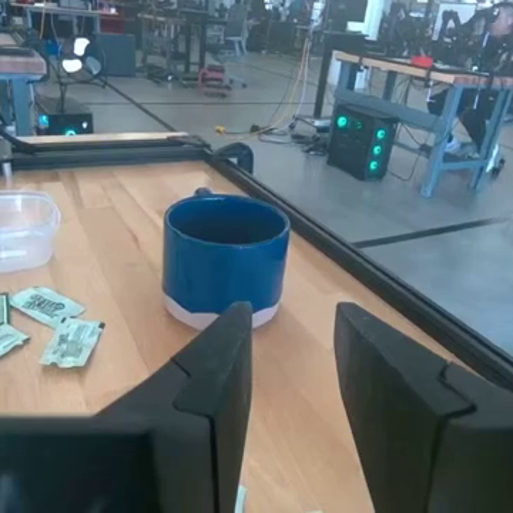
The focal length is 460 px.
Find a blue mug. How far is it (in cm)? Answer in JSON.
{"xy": [225, 230], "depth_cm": 41.4}
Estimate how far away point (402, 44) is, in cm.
334.9
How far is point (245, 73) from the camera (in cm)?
499.6
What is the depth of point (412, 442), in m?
0.07
